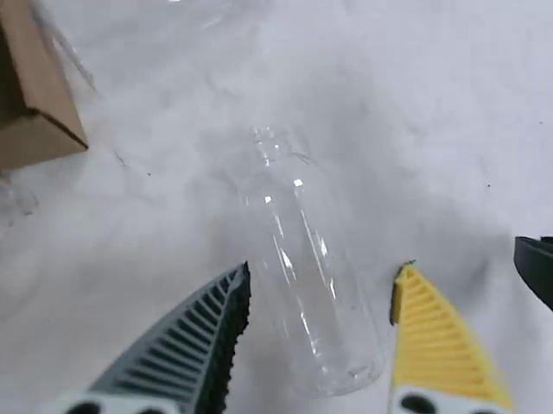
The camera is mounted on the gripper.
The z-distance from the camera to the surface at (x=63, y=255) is 178 mm.
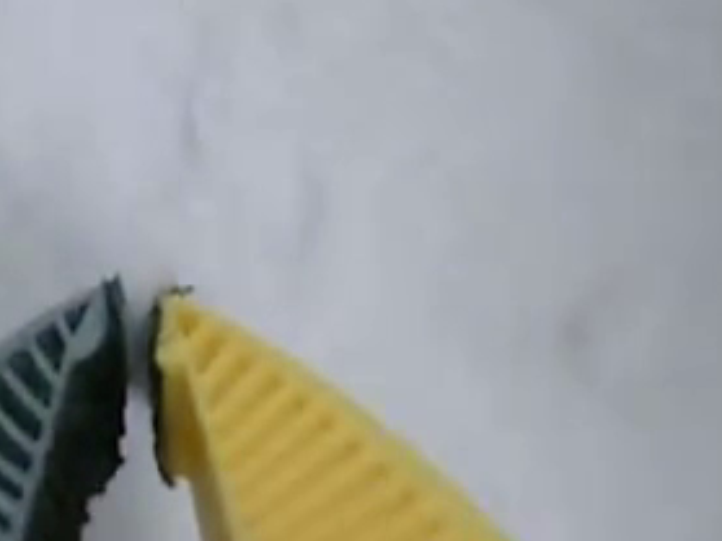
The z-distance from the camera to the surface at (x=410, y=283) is 156 mm.
